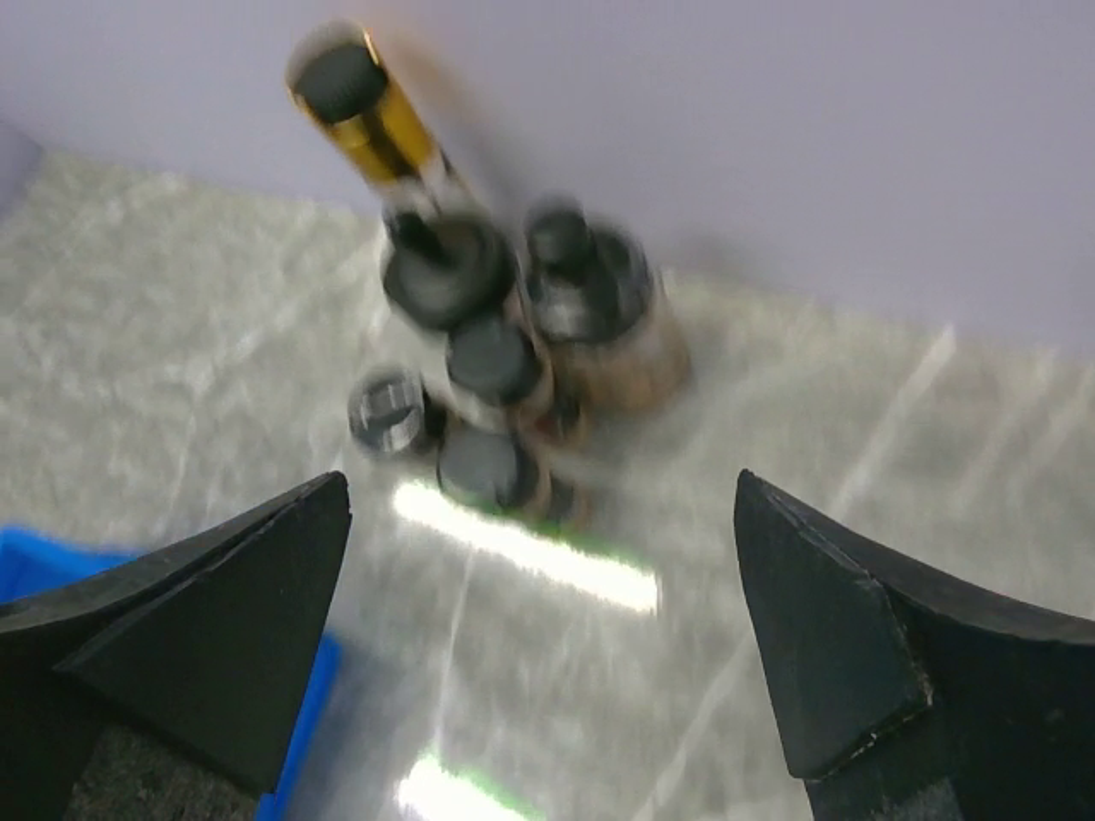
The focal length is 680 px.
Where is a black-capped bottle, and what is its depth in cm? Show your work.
Pixel: (599, 308)
Endpoints: (540, 334), (658, 276)
Size in pixels = sqrt((658 - 540)^2 + (334 - 276)^2) = 131 px
True size ≈ 5.7 cm
Depth = focal length * true size / size in pixels = 680 * 5.7 / 131 = 29.6 cm
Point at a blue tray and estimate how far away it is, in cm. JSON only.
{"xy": [36, 563], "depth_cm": 39.4}
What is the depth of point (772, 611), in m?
0.12
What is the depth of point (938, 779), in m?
0.07
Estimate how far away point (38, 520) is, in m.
0.49
